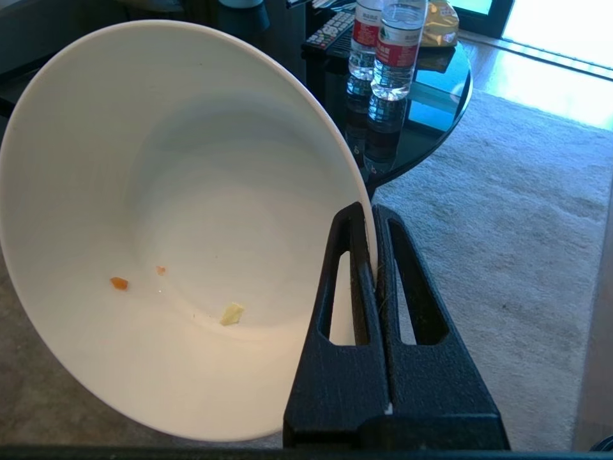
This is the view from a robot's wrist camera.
In camera coordinates, pixel [15, 356] has a depth of 858 millimeters.
Of pixel [529, 403] and pixel [598, 179], the one in front from the camera's view is pixel [529, 403].
From the camera's viewpoint, the farther of pixel [542, 273] and pixel [601, 166] is pixel [601, 166].
Pixel [394, 203] appears at a camera distance of 1144 millimeters.
Pixel [604, 126] appears at a camera distance of 1381 millimeters.
From pixel [601, 166] to pixel [604, 126] it is 245 millimeters.
Straight-line distance, pixel [542, 273] to pixel [15, 356]: 1184 millimeters.
